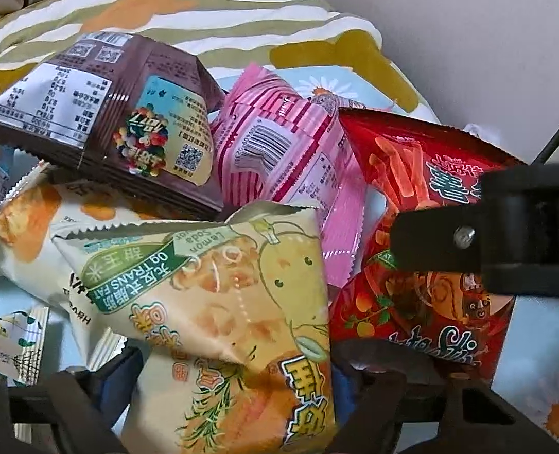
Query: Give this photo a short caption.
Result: Gripper over a pile of colorful packets
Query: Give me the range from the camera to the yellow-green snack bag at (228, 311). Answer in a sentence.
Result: The yellow-green snack bag at (228, 311) sits 4.4 inches from the camera.
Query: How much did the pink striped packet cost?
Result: I can't tell its price from the photo.
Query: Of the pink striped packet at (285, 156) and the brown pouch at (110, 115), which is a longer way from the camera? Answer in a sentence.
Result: Comparing the brown pouch at (110, 115) and the pink striped packet at (285, 156), the more distant object is the pink striped packet.
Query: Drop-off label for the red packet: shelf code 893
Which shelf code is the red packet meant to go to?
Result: The red packet should go to shelf code 893.
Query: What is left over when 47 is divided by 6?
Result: A remainder of 5
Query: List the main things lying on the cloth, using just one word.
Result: Packets
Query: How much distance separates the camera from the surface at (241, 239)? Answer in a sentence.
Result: From where the picture was taken, the surface at (241, 239) is about 5.1 inches away.
